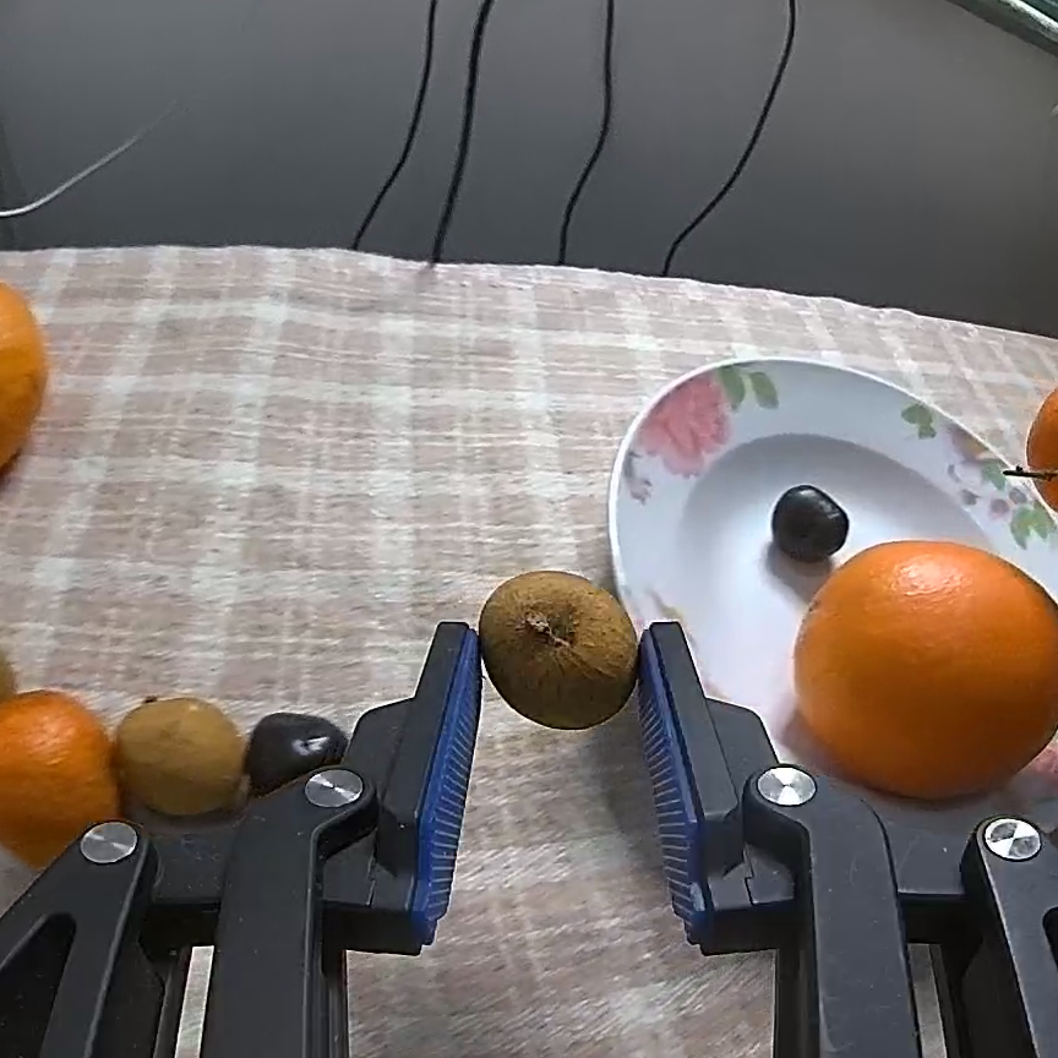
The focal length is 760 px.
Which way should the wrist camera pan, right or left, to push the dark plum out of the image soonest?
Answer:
left
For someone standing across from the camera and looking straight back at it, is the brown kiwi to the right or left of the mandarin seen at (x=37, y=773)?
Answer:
left
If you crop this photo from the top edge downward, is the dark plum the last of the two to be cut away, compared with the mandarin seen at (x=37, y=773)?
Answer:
no
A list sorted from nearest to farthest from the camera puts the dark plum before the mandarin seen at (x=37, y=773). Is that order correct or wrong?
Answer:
wrong
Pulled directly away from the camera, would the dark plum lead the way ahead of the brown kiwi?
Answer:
yes
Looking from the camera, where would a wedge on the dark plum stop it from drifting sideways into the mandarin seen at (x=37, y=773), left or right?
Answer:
left
